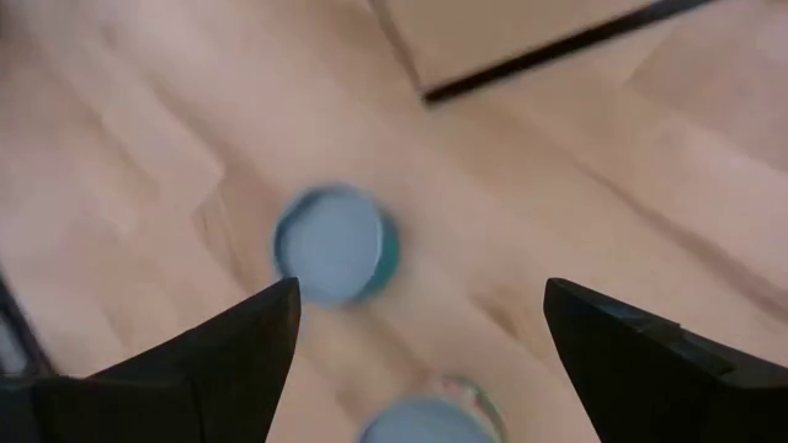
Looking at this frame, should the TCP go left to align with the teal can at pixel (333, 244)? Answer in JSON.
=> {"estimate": true}
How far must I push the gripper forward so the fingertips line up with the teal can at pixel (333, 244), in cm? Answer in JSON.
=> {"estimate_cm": 10}
